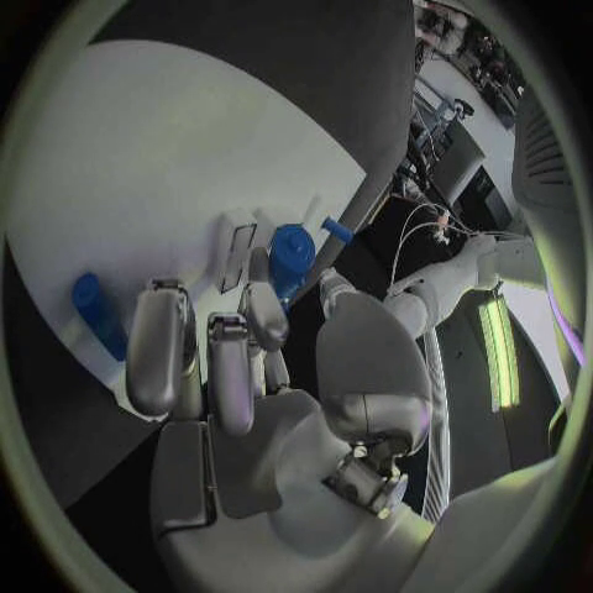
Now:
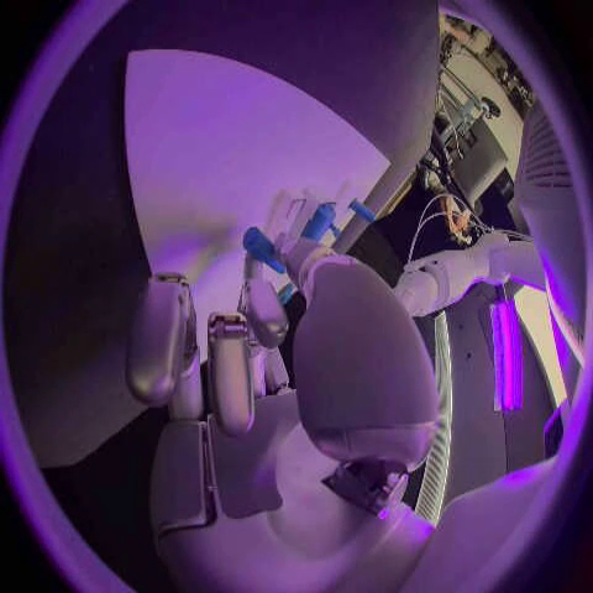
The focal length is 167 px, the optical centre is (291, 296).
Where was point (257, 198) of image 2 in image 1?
[181, 239]
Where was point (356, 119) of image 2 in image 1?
[319, 114]
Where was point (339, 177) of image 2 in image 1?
[304, 194]
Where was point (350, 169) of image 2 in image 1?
[318, 183]
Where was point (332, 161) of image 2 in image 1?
[291, 173]
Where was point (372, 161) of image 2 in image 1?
[349, 172]
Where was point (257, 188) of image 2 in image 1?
[177, 227]
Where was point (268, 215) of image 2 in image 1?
[206, 257]
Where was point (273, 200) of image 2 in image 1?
[208, 237]
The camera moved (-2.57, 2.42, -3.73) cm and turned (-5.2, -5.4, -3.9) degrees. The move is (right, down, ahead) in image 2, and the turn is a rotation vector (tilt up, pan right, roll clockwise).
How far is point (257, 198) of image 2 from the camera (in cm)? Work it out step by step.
In image 1: (181, 239)
Lens distortion: too large to triangulate
Estimated depth ≈ 12.0 cm
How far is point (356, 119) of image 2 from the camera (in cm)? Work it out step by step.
In image 1: (319, 114)
Lens distortion: too large to triangulate
Estimated depth ≈ 11.4 cm
